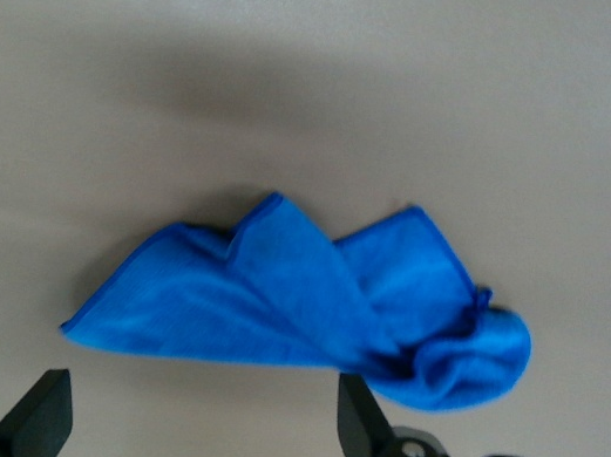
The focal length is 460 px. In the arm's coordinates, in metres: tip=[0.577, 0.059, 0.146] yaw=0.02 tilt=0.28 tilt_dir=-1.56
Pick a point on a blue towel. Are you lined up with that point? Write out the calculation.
Blue towel: pixel (380, 304)
Spot straight below the gripper: (219, 222)
Gap right in the picture ≈ 0.111 m
Gap up in the picture ≈ -0.061 m
Picture right, in the arm's axes = (cos(yaw), sin(yaw)) = (cos(0.02), sin(0.02)) = (1.000, 0.020)
Picture up, in the arm's axes = (-sin(yaw), cos(yaw)) = (-0.020, 1.000)
Move = gap right · picture right + gap up · picture up = 0.111 · (1.000, 0.020) + (-0.061) · (-0.020, 1.000) = (0.112, -0.059) m
Goal = tip + move = (0.577, 0.059) + (0.112, -0.059) = (0.689, 0.000) m
Length of the move = √(0.112² + (-0.059)²) = 0.127 m
Lined up (within 0.02 m)? 0.127 ≥ 0.02, so no
